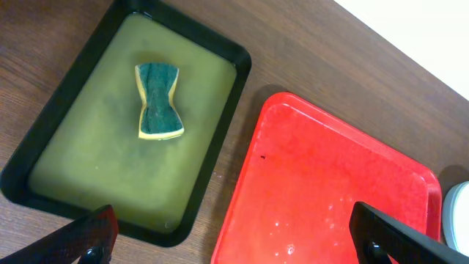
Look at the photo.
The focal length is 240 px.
* **the red tray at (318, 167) or the sponge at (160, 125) closer to end-of-arm tool:** The sponge.
